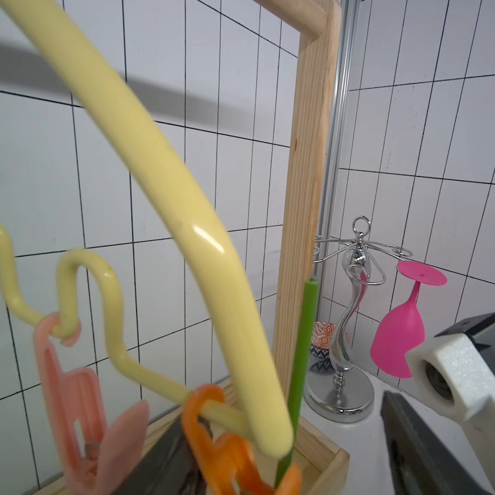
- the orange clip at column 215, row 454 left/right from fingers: Left: 1.7cm
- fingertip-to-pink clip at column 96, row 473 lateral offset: Left: 6.8cm
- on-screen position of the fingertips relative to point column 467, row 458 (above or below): Above
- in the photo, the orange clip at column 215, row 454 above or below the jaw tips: Below
